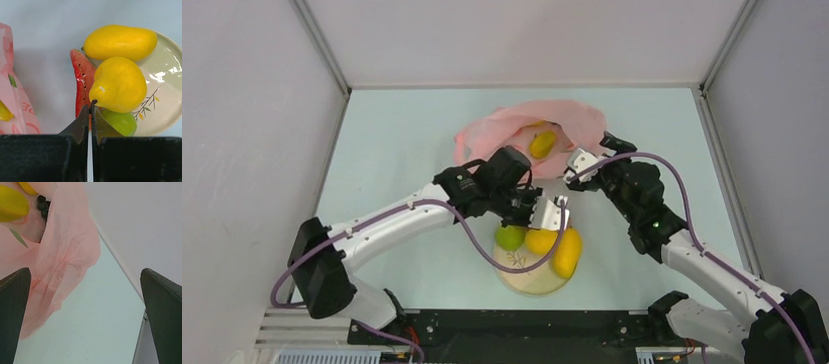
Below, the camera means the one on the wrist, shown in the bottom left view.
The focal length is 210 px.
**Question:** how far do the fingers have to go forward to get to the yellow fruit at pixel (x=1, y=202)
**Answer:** 18.9 cm

